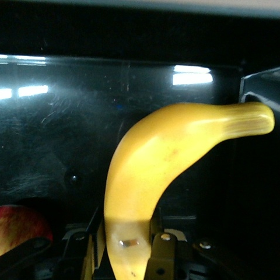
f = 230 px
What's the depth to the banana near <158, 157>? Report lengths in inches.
I'd say 4.9 in.
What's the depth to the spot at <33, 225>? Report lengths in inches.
I'd say 7.2 in.
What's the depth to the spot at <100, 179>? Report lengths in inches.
I'd say 8.4 in.
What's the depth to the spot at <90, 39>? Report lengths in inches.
I'd say 5.7 in.
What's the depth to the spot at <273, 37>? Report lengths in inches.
I'd say 5.0 in.
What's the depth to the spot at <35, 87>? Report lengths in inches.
I'd say 7.7 in.
